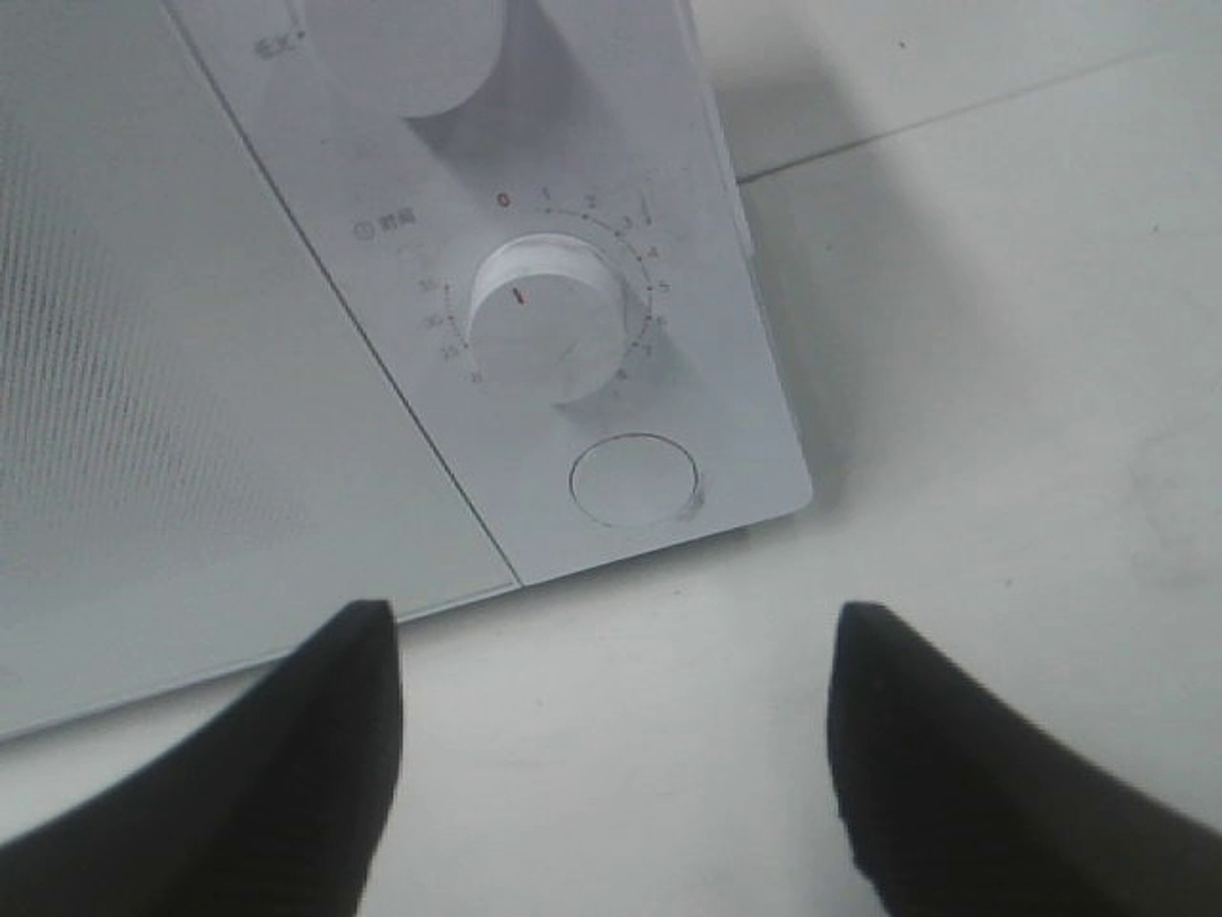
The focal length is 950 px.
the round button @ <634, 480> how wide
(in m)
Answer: 0.037
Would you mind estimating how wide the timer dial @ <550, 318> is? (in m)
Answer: 0.035
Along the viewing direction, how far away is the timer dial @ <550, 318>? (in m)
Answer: 0.214
